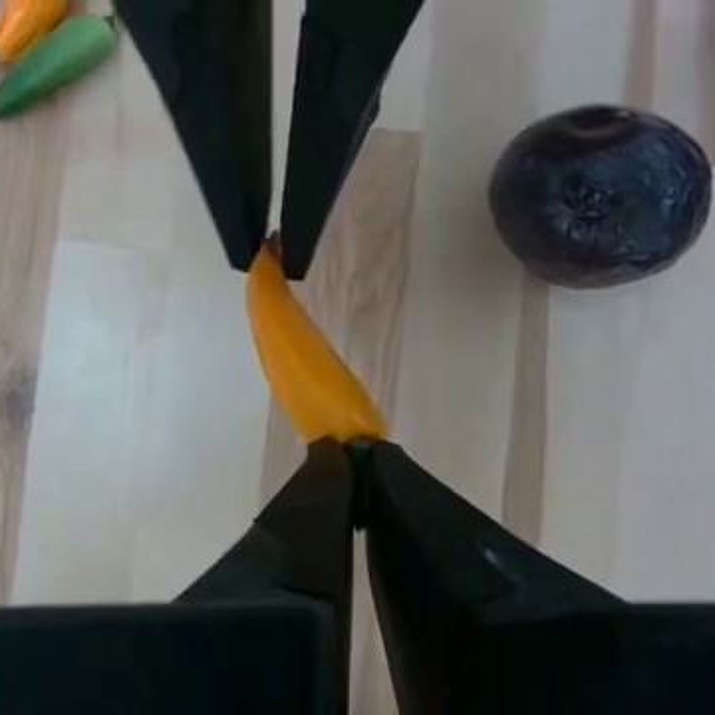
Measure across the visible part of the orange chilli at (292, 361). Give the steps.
True span ~ 1.3 cm
Edges: (267, 378), (325, 340)
Span in the image = sqrt((325 - 267)**2 + (378 - 340)**2) = 69 px
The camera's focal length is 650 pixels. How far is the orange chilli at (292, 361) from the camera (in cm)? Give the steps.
Distance = focal length * true span / span in the image = 650 * 1.3 / 69 = 12.2 cm
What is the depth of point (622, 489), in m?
0.239
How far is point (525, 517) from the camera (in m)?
0.238
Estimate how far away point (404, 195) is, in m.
0.243
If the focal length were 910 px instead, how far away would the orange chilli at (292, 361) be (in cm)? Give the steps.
Distance = focal length * true span / span in the image = 910 * 1.3 / 69 = 17.1 cm
